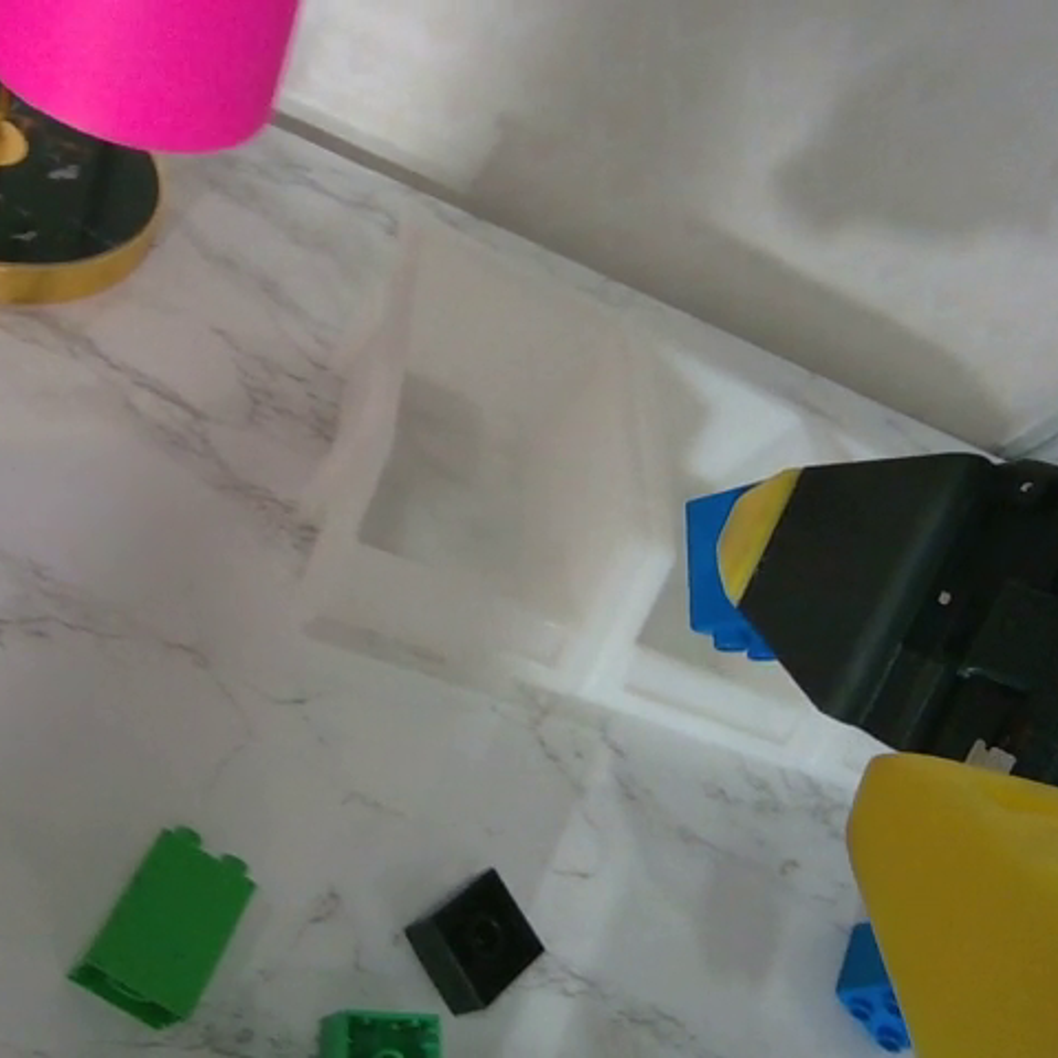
Not the length, the width: how wide is the green brick at 150,964?
31 mm
Could you figure out which of the blue brick at 865,986 and the marble at 7,530 is farther away?
the blue brick
How far is the green brick at 150,964 from where the picture was taken?
221 mm
Can you estimate how long the green brick at 150,964 is?
48 mm
i need the depth for the gold-rimmed black disc
355 mm
